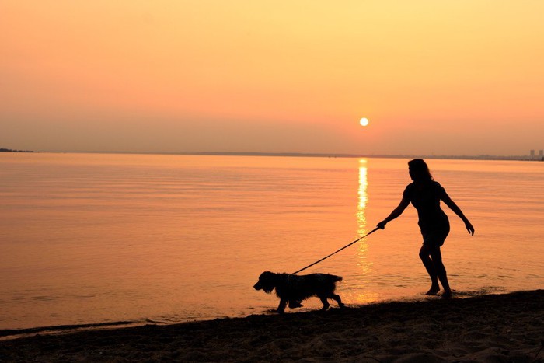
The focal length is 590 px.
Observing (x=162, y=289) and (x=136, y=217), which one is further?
(x=136, y=217)

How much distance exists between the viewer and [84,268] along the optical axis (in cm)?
1109

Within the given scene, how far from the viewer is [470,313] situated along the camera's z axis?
7.24 meters

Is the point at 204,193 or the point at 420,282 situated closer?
the point at 420,282

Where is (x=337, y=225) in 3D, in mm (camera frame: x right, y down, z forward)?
(2027, 1343, 18328)

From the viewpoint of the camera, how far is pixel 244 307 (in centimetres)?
851

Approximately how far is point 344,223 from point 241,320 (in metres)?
11.7

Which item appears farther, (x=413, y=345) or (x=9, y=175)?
(x=9, y=175)

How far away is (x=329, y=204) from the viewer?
25859mm

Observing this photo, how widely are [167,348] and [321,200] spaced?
2233 centimetres

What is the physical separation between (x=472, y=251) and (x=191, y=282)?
21.7 feet

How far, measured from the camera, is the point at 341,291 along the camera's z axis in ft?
30.8

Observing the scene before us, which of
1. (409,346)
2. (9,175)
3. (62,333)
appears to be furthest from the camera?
(9,175)

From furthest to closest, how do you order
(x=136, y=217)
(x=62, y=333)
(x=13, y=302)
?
(x=136, y=217), (x=13, y=302), (x=62, y=333)

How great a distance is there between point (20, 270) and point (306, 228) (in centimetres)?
854

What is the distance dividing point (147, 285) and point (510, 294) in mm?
5673

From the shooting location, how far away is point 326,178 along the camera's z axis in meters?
58.2

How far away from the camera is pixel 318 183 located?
46.0m

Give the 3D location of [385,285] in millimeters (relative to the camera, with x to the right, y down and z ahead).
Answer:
(1870, 1722, 9820)

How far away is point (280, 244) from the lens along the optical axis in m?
14.1

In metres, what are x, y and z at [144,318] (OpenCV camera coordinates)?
(-1.69, 1.81, 7.87)

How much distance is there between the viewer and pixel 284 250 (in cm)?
1322

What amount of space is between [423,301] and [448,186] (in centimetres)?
3650
